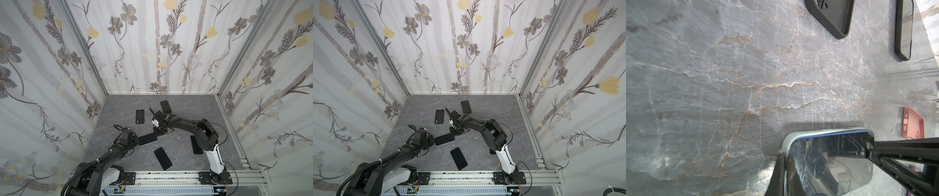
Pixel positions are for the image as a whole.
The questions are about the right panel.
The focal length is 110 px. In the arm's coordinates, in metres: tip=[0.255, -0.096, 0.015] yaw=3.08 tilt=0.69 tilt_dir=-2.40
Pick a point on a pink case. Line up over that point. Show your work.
Pink case: at (912, 125)
Going straight down, the gripper lands at: (777, 153)
Offset right in the picture ~ 0.411 m
Offset up in the picture ~ -0.021 m (as if seen from straight overhead; perspective puts the point's pixel above the landing spot)
Picture right, in the arm's axes = (cos(yaw), sin(yaw)) = (cos(3.08), sin(3.08)) = (-0.998, 0.062)
Picture up, in the arm's axes = (-sin(yaw), cos(yaw)) = (-0.062, -0.998)
Move = offset right * picture right + offset up * picture up = 0.411 * (-0.998, 0.062) + (-0.021) * (-0.062, -0.998) = (-0.409, 0.046) m
Target = tip + move = (0.255, -0.096) + (-0.409, 0.046) = (-0.154, -0.050) m
Distance to move = sqrt((-0.409)**2 + 0.046**2) = 0.412 m
Lined up to begin with (within 0.02 m)? 0.412 >= 0.02, so no
